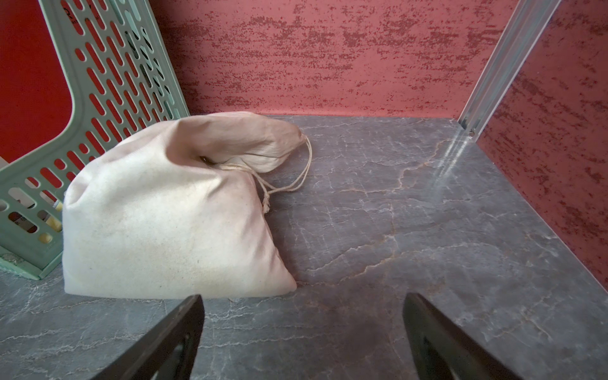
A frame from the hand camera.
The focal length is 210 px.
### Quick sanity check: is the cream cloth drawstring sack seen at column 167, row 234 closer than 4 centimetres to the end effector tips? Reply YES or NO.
NO

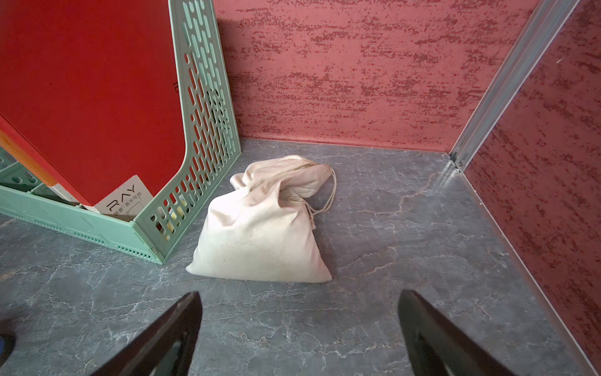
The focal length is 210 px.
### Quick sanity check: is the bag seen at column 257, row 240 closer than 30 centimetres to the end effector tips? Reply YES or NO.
YES

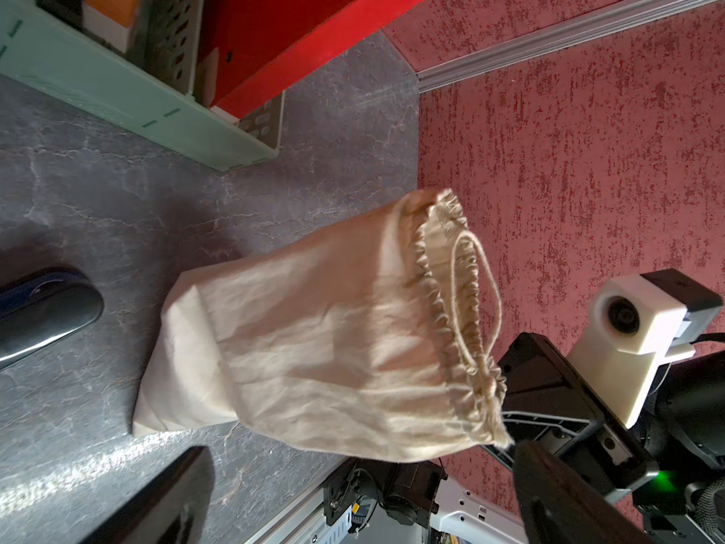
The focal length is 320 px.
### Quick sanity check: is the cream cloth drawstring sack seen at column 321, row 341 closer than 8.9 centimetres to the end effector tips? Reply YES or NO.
YES

